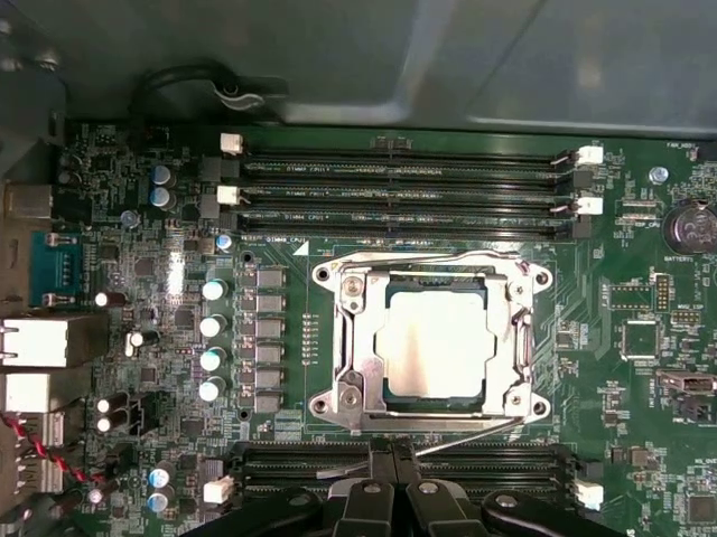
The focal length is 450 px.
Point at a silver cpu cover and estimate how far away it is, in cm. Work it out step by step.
Location: (431, 327)
Edges: (334, 342), (533, 340)
Size in the image = √((533 - 334)² + (342 - 340)²) = 199 px
Physical size ≈ 8.3 cm
Distance from the camera = focal length × physical size / size in the image = 450 × 8.3 / 199 = 18.8 cm
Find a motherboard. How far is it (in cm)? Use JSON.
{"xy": [280, 297], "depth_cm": 18.1}
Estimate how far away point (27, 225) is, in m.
0.17
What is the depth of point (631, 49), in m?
0.13
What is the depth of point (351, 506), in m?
0.10
